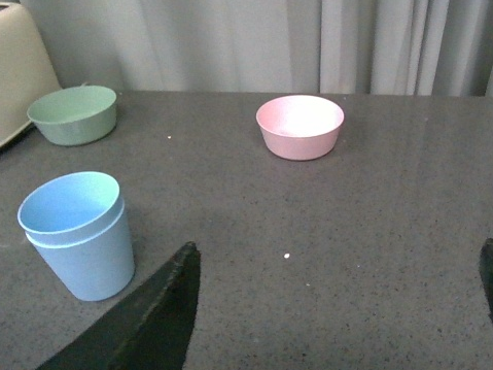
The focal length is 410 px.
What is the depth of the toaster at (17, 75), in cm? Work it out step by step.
True size ≈ 20.2 cm
Edge pixels: (17, 4), (17, 135)
Size in pixels = 135 − 4 = 131 px
Depth = focal length × true size / size in pixels = 410 × 20.2 / 131 = 63.2 cm
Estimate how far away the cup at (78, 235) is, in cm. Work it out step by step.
True size ≈ 11.2 cm
Edge pixels: (60, 178), (100, 299)
Size in pixels = √((100 − 60)² + (299 − 178)²) = 127 px
Depth = focal length × true size / size in pixels = 410 × 11.2 / 127 = 36.2 cm
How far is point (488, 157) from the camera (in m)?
0.56
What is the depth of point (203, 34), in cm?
69.9
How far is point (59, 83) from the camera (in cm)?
74.2
